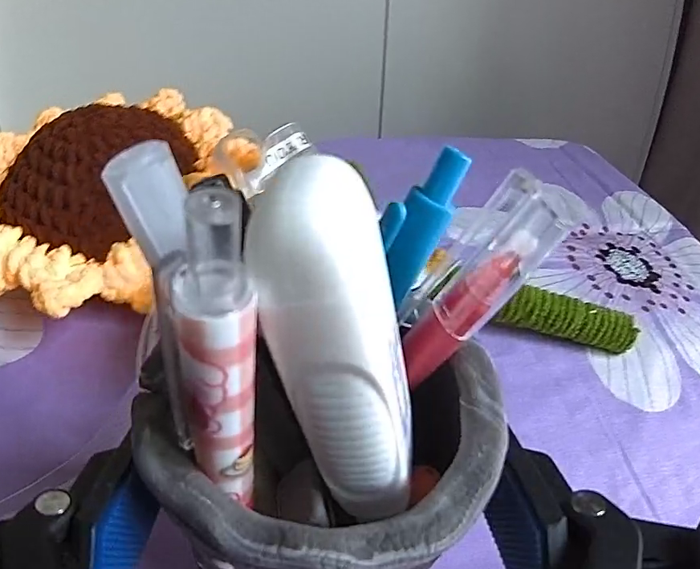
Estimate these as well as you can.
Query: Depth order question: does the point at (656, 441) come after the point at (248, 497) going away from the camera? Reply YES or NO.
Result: YES.
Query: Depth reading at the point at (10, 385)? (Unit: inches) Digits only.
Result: 8.0
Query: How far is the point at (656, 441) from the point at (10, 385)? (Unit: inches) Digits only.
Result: 12.7
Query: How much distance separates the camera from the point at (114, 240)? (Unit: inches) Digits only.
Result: 9.4
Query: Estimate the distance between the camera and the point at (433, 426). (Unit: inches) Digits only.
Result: 4.1
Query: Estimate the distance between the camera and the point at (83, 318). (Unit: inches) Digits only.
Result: 9.7
